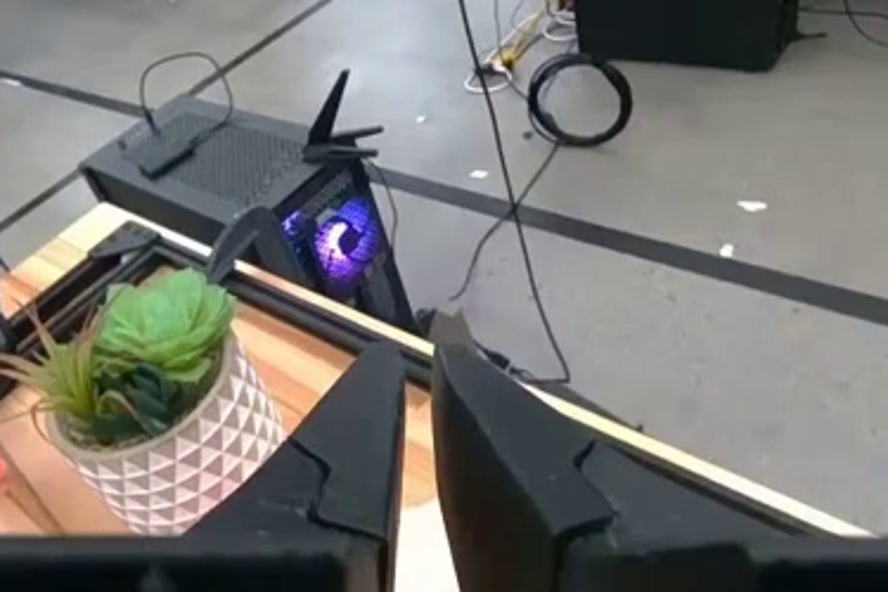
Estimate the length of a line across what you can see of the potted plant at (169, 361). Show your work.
Physical size ≈ 13.6 cm
Edge pixels: (71, 460), (231, 299)
Size in pixels = √((231 - 71)² + (460 - 299)²) = 227 px
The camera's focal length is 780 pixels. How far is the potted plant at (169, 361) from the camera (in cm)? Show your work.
Depth = focal length · physical size / size in pixels = 780 · 13.6 / 227 = 46.7 cm
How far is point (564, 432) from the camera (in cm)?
7.8
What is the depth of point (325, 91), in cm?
297.6
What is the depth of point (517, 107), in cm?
249.4
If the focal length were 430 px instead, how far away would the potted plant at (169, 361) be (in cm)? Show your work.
Depth = focal length · physical size / size in pixels = 430 · 13.6 / 227 = 25.8 cm
